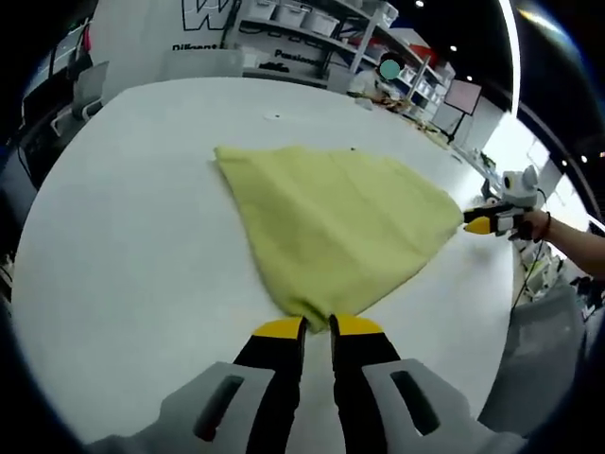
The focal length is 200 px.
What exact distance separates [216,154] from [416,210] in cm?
28.6

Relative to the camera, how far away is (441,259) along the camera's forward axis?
0.223 metres

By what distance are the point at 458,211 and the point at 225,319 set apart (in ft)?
1.258

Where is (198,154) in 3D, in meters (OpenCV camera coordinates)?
(-0.138, -0.091, 0.217)

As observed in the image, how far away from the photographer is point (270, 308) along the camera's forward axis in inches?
5.02

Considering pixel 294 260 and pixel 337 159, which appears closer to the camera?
pixel 294 260

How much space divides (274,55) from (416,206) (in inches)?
107.73

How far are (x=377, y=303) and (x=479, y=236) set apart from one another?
14.99 inches

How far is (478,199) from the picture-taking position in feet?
1.859

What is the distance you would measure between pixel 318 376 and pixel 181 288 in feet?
0.357

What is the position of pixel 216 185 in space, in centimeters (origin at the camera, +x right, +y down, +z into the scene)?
(-9.4, -4.2, 19.0)

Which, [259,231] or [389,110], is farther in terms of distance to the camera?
[389,110]

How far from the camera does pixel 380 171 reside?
32.3cm

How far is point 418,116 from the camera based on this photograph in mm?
3410

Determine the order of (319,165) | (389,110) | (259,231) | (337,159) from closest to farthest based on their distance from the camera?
(259,231)
(319,165)
(337,159)
(389,110)

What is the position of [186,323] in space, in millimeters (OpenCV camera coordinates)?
(-77, 62, 100)

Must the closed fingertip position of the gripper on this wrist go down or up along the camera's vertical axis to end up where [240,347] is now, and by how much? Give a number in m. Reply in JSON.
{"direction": "down", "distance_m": 0.025}

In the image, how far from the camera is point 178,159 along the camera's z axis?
0.657ft

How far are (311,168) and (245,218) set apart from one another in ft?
0.413

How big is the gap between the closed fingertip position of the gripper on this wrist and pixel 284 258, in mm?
40

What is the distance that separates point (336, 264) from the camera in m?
0.155

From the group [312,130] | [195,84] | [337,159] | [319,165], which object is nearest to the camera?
[319,165]

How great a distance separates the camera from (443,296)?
179 millimetres

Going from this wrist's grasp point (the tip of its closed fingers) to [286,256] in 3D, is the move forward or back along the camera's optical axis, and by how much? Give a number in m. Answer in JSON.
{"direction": "forward", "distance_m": 0.028}

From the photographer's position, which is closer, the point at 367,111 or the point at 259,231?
the point at 259,231

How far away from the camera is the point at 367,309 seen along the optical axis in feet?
0.481

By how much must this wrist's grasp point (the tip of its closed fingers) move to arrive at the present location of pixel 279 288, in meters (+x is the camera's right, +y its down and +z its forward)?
(-0.017, -0.008, 0.010)
